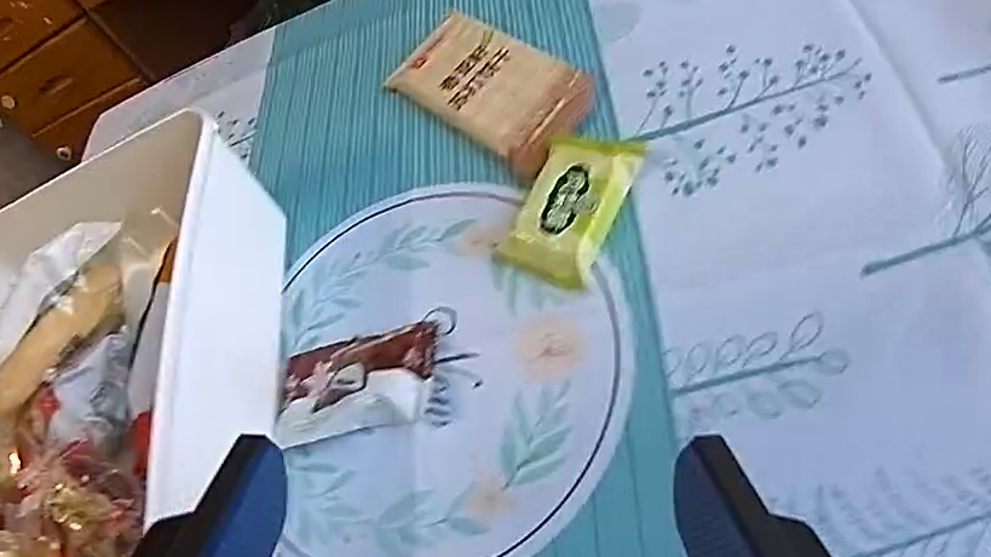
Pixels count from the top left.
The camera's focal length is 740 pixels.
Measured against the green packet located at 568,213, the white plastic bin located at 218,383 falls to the left in the image.
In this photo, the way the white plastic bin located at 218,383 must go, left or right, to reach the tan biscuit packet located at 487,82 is right.
